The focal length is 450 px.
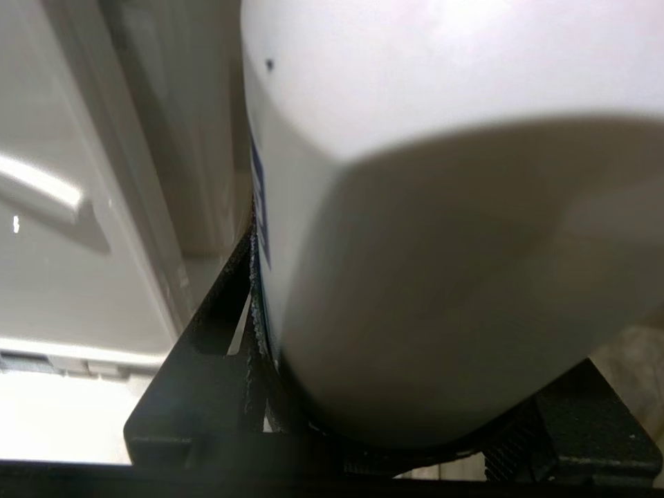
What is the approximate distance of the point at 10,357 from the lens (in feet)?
0.901

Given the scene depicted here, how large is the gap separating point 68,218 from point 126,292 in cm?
5.6

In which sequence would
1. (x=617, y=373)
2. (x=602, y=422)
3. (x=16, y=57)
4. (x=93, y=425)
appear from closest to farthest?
1. (x=602, y=422)
2. (x=16, y=57)
3. (x=93, y=425)
4. (x=617, y=373)

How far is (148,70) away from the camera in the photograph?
0.481 feet

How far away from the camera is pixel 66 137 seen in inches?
5.40

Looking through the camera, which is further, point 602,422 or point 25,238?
point 25,238

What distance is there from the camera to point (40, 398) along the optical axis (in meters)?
0.279

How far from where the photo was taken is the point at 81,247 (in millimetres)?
183

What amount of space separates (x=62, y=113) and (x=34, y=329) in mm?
164

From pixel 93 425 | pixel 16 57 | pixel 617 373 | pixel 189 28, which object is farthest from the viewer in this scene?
pixel 617 373

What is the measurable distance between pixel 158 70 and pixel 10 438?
25.2 centimetres

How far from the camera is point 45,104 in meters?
0.128

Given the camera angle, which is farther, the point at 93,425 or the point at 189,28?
the point at 93,425

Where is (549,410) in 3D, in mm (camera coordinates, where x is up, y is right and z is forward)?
(-27, 36, 75)

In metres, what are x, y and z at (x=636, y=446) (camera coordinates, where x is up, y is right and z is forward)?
(-0.031, 0.048, 0.070)

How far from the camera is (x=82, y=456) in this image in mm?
269

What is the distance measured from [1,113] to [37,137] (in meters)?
0.011

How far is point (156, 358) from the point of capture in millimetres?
260

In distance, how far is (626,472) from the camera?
0.068 metres

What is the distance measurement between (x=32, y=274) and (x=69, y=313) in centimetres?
3.4

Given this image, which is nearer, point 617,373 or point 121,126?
point 121,126

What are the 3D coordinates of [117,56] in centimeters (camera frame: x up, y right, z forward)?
(5.8, -6.5, 13.4)

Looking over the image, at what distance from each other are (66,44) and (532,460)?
14.3cm
